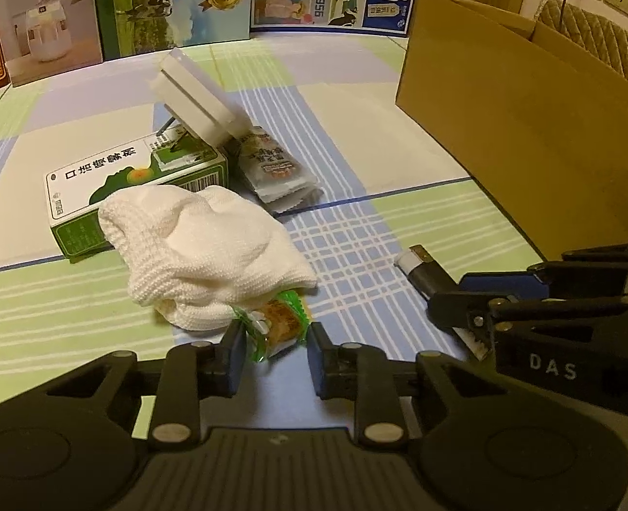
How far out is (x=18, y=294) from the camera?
16.1 centimetres

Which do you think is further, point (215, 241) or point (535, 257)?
point (535, 257)

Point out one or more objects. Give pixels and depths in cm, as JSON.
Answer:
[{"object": "crumpled white cloth", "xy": [200, 244], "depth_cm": 16.2}, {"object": "green carton", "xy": [94, 176], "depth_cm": 18.6}]

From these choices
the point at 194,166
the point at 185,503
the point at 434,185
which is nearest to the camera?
the point at 185,503

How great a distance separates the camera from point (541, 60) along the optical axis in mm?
181

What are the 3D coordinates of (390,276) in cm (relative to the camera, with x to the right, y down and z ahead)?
(4.5, 1.2, 21.1)

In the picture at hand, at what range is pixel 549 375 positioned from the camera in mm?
105

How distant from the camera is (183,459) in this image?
53 millimetres

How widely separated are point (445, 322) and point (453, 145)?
0.596 ft

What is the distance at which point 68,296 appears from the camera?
168mm

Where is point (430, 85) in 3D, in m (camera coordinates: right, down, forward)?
(0.109, -0.152, 0.293)

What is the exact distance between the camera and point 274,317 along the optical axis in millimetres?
158

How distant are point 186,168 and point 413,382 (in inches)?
6.66

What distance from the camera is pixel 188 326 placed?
0.16 m

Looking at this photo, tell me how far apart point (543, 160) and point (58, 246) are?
316 millimetres

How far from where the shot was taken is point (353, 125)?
0.31m

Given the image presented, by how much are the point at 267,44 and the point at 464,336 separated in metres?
0.42

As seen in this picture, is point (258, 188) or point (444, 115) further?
point (444, 115)
